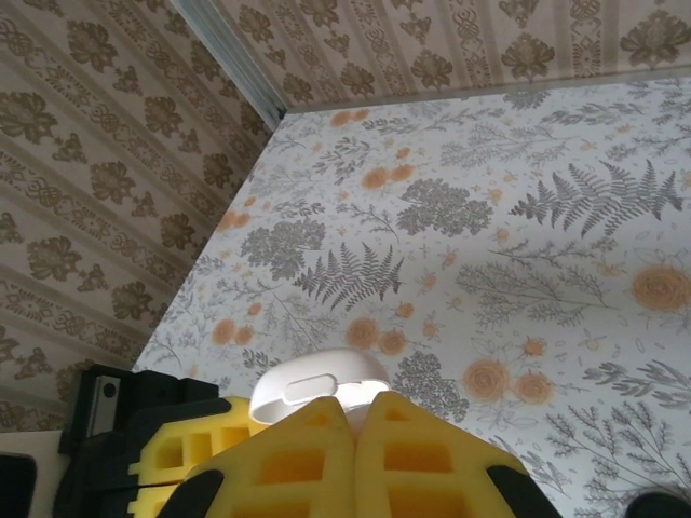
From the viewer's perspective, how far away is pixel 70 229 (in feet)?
2.023

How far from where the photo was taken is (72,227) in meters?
0.617

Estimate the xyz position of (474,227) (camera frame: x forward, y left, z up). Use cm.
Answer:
(49.1, -14.7, 3.7)

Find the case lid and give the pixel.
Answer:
(319, 389)

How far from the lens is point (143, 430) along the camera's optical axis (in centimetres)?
15.2

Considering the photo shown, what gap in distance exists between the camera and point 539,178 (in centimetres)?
48.4

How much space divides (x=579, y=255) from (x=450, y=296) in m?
0.133

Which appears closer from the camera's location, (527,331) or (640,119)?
(527,331)

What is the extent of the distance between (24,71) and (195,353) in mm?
436

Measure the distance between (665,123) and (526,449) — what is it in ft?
1.227

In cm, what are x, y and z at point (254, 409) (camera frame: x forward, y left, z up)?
(13.1, 2.9, -4.7)

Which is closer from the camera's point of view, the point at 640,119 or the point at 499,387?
the point at 499,387

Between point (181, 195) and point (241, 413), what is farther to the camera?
point (181, 195)

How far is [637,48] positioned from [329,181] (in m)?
0.428

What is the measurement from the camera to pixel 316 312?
53.1 centimetres

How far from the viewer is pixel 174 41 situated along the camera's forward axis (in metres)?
0.703

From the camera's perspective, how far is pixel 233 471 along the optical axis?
2.46 inches

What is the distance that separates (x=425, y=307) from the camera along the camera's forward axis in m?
0.465
